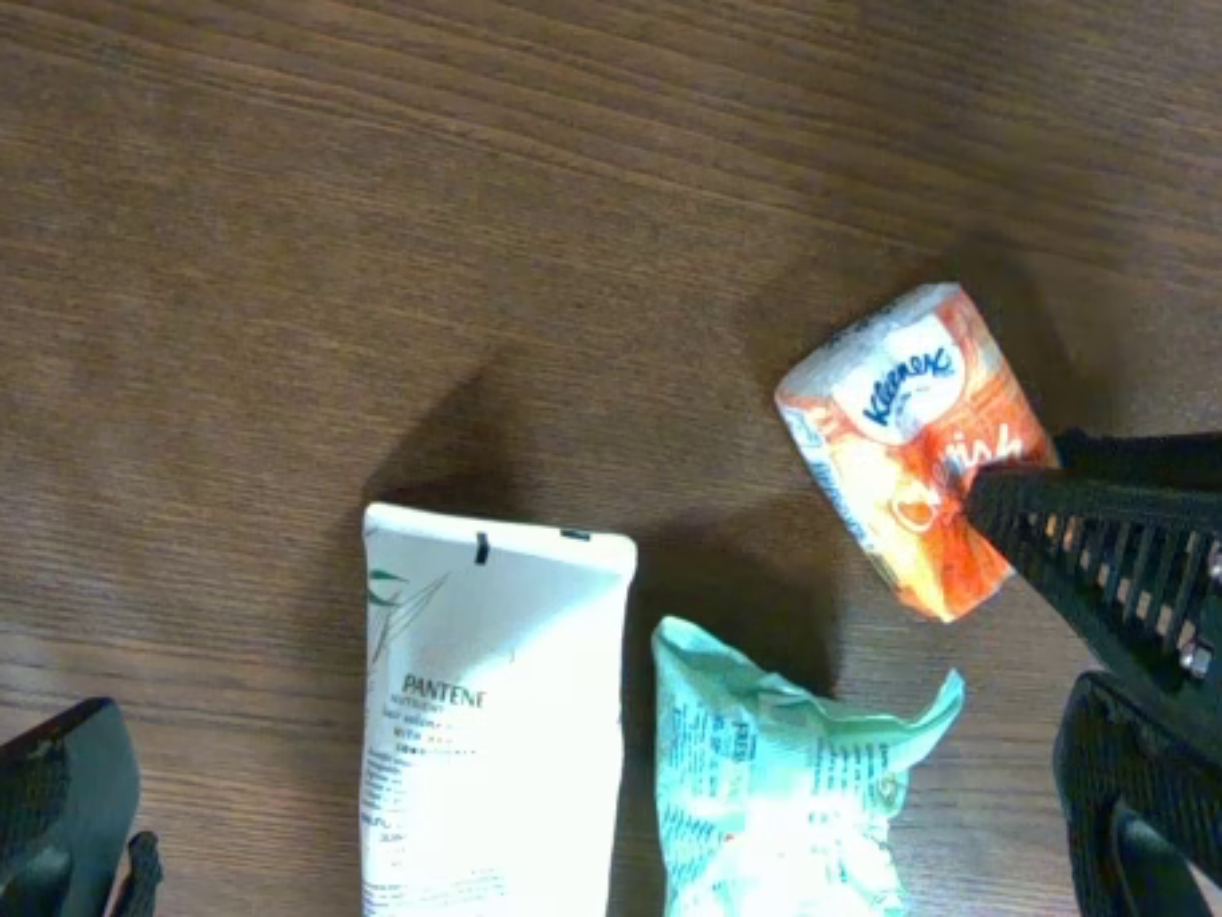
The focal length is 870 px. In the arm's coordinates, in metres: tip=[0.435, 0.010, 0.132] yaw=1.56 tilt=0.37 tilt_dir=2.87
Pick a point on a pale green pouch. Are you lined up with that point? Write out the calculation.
Pale green pouch: pixel (783, 765)
Spot straight below the gripper: (523, 533)
Offset right in the picture ≈ 0.061 m
Offset up in the picture ≈ -0.053 m
Picture right, in the arm's axes = (cos(yaw), sin(yaw)) = (cos(1.56), sin(1.56)) = (0.011, 1.000)
Picture up, in the arm's axes = (-sin(yaw), cos(yaw)) = (-1.000, 0.011)
Move = offset right * picture right + offset up * picture up = 0.061 * (0.011, 1.000) + (-0.053) * (-1.000, 0.011) = (0.054, 0.060) m
Goal = tip + move = (0.435, 0.010) + (0.054, 0.060) = (0.489, 0.070) m
Distance to move = sqrt(0.054^2 + 0.060^2) = 0.081 m
Lined up (within 0.02 m)? 0.081 >= 0.02, so no
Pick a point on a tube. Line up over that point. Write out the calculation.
Tube: pixel (494, 593)
Spot straight below the gripper: (523, 533)
Offset right in the picture ≈ -0.007 m
Offset up in the picture ≈ -0.014 m
Picture right, in the arm's axes = (cos(yaw), sin(yaw)) = (cos(1.56), sin(1.56)) = (0.011, 1.000)
Picture up, in the arm's axes = (-sin(yaw), cos(yaw)) = (-1.000, 0.011)
Move = offset right * picture right + offset up * picture up = -0.007 * (0.011, 1.000) + (-0.014) * (-1.000, 0.011) = (0.014, -0.007) m
Goal = tip + move = (0.435, 0.010) + (0.014, -0.007) = (0.449, 0.003) m
Distance to move = sqrt(0.014^2 + (-0.007)^2) = 0.016 m
Lined up to begin with (within 0.02 m)? 0.016 < 0.02, so yes
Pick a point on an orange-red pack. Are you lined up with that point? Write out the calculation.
Orange-red pack: pixel (904, 408)
Spot straight below the gripper: (523, 533)
Offset right in the picture ≈ 0.095 m
Offset up in the picture ≈ 0.029 m
Picture right, in the arm's axes = (cos(yaw), sin(yaw)) = (cos(1.56), sin(1.56)) = (0.011, 1.000)
Picture up, in the arm's axes = (-sin(yaw), cos(yaw)) = (-1.000, 0.011)
Move = offset right * picture right + offset up * picture up = 0.095 * (0.011, 1.000) + 0.029 * (-1.000, 0.011) = (-0.028, 0.095) m
Goal = tip + move = (0.435, 0.010) + (-0.028, 0.095) = (0.407, 0.105) m
Distance to move = sqrt((-0.028)^2 + 0.095^2) = 0.099 m
Lined up (within 0.02 m)? 0.099 >= 0.02, so no
